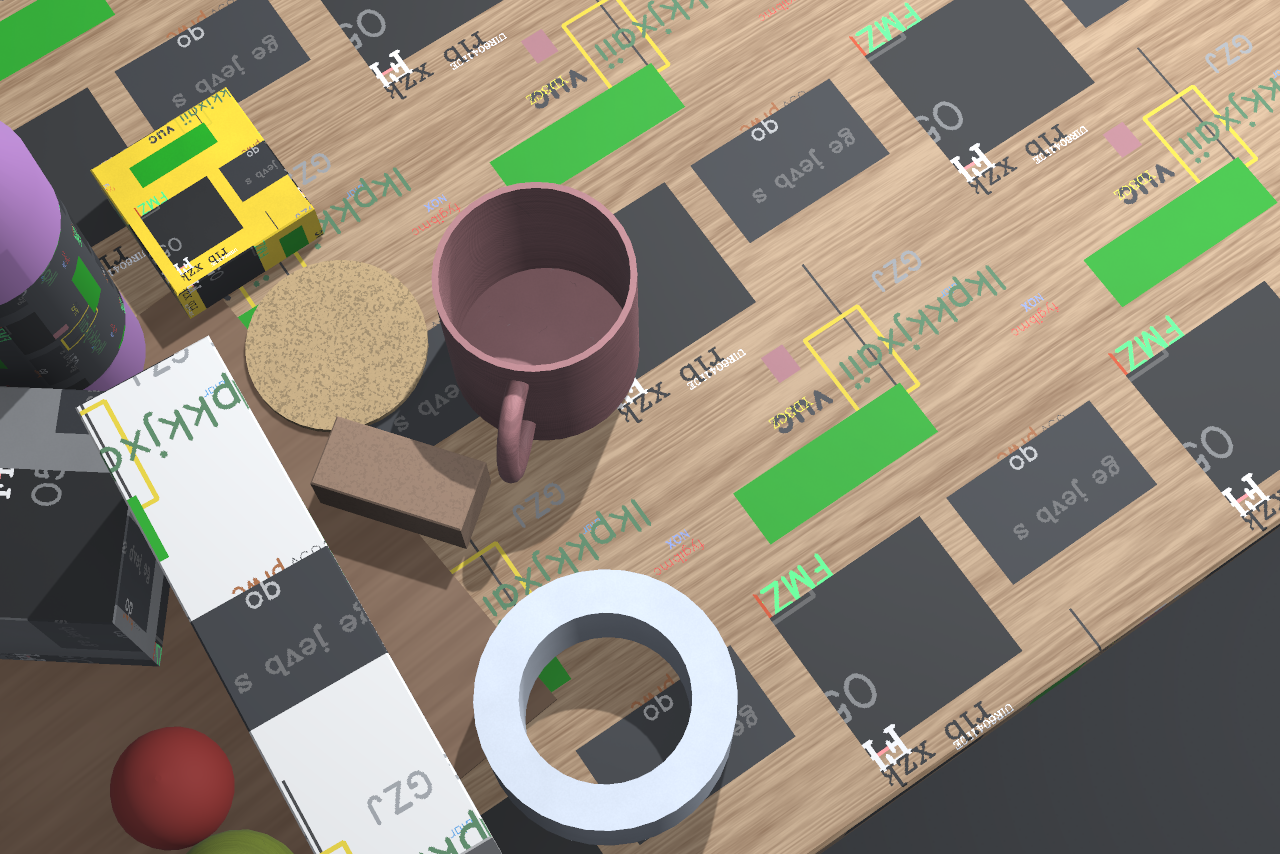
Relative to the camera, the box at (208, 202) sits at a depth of 992 mm.
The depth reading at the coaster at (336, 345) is 997 mm.
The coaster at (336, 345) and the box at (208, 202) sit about 93 mm from each other.
